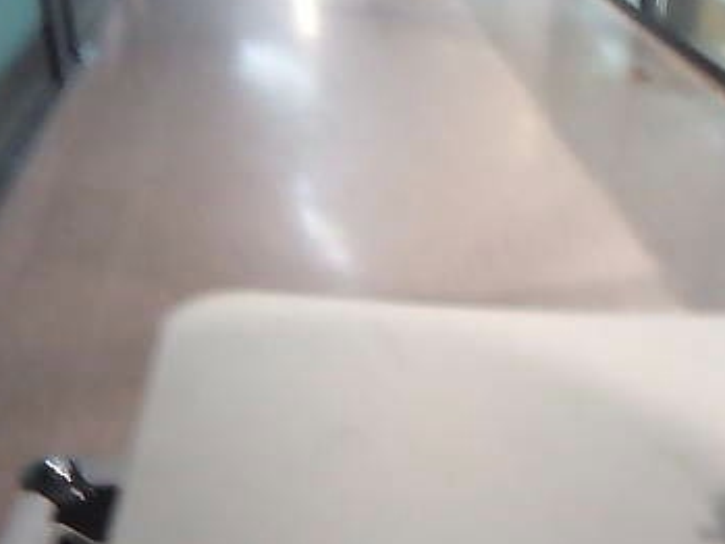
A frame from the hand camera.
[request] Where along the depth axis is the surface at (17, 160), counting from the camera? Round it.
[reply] 2.6 m
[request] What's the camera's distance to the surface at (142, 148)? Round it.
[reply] 2.8 m
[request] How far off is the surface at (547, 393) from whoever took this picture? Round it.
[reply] 0.5 m
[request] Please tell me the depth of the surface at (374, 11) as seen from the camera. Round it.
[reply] 4.2 m
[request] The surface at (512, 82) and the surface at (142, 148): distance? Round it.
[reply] 1.4 m
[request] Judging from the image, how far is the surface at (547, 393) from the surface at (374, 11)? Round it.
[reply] 3.9 m
